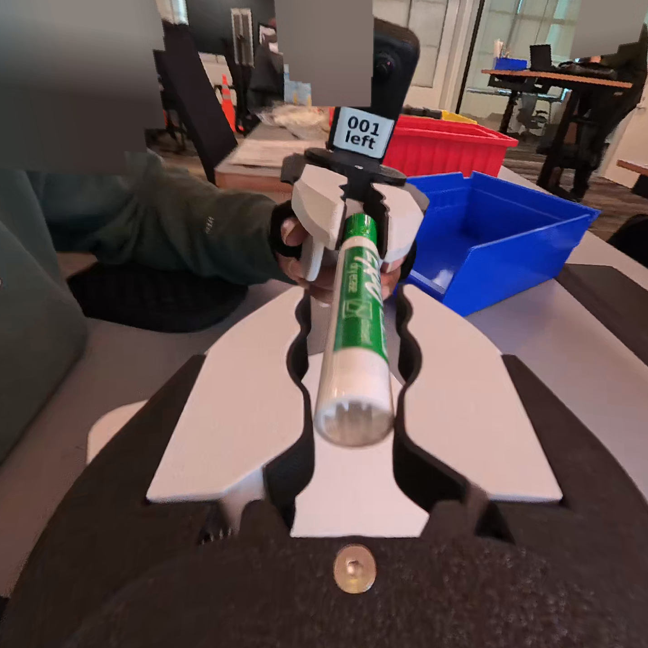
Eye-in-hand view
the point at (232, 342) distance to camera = 10.1 centimeters
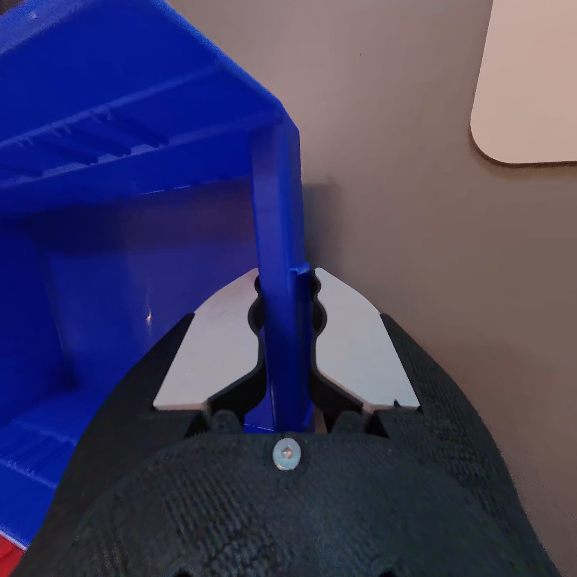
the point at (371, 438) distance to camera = 5.2 centimeters
